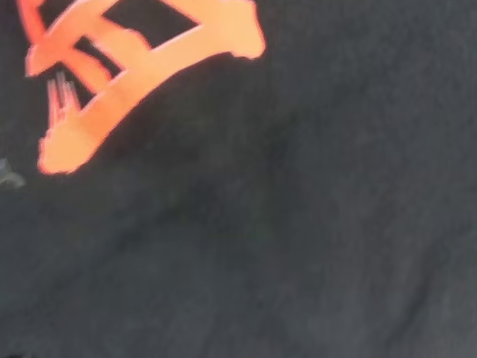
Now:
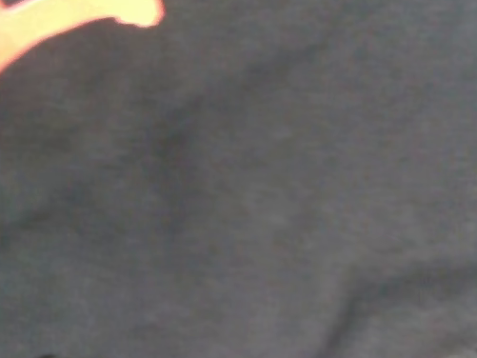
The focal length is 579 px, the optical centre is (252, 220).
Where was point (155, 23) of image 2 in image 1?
[261, 55]
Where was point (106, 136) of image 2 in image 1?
[224, 146]
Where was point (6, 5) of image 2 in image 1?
[151, 46]
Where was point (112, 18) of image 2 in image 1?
[229, 53]
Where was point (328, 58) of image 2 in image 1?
[400, 76]
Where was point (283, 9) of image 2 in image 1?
[363, 41]
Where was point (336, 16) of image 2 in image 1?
[406, 43]
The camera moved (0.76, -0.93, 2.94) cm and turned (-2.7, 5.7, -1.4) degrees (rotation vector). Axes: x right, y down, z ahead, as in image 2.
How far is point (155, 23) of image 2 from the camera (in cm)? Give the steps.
In image 1: (261, 55)
Lens distortion: small
Corrected for the turn = (261, 55) rotated by (2.7, -5.7, 1.4) degrees = (207, 24)
Disparity in x = 207 − 155 = 52 px
Pixels from centre = 207 − 252 = -45 px
Depth = (focal length × move right − pixels from centre × move ahead) / disparity = (579 × 0.76 − (-45) × 2.94) / 52 = (440.04 − (-132.3)) / 52 = 572.34 / 52 = 11.0 cm
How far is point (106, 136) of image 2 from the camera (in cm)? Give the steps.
In image 1: (224, 146)
Lens distortion: small
Corrected for the turn = (224, 146) rotated by (2.7, -5.7, 1.4) degrees = (168, 116)
Disparity in x = 168 − 106 = 62 px
Pixels from centre = 168 − 252 = -84 px
Depth = (focal length × move right − pixels from centre × move ahead) / disparity = (579 × 0.76 − (-84) × 2.94) / 62 = (440.04 − (-246.96)) / 62 = 687 / 62 = 11.1 cm
